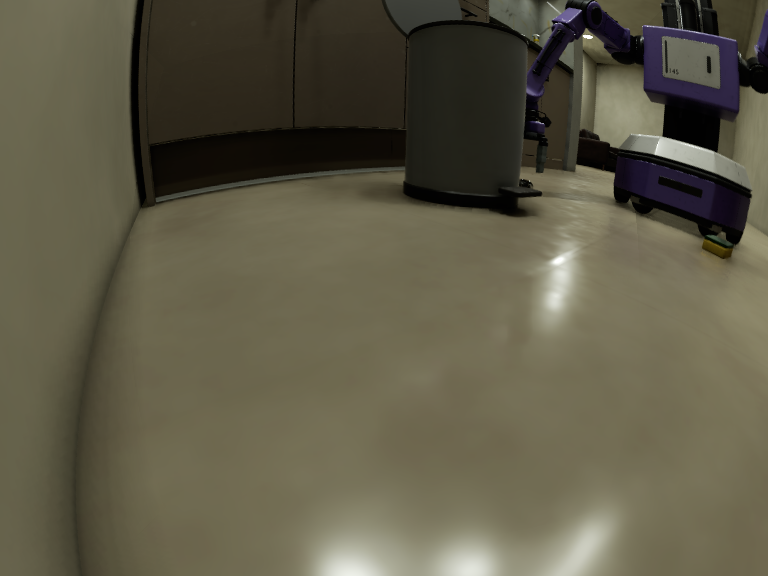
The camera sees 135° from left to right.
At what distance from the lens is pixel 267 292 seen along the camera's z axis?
0.252m

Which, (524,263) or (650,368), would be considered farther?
(524,263)

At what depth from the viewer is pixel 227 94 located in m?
0.639

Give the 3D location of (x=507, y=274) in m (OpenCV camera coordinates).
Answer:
(0.118, -0.013, 0.296)

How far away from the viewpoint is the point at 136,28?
46.4 centimetres

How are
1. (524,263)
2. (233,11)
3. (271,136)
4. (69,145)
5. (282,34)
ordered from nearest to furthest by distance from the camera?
(69,145) < (524,263) < (233,11) < (282,34) < (271,136)

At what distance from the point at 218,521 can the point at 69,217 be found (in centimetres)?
23.5

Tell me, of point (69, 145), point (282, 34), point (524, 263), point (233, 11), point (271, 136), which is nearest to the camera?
point (69, 145)

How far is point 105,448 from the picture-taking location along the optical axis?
10.2 centimetres

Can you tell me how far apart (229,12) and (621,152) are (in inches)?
47.47

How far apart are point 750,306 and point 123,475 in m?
0.634

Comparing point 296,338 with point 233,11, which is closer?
point 296,338

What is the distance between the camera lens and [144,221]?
0.498 meters

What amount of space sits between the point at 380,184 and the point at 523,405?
28.06 inches

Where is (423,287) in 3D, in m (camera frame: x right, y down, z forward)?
(0.032, 0.000, 0.266)

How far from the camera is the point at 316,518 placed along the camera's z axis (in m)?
0.095

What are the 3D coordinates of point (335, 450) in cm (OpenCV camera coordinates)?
(-2.0, 6.9, 12.5)

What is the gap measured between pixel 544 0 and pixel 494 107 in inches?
112.33

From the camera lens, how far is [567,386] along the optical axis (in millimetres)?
157

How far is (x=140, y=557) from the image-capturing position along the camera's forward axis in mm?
64

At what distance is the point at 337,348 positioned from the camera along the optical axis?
190mm

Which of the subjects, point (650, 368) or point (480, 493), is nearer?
point (480, 493)

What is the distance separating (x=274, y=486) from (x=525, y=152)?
229.8 centimetres
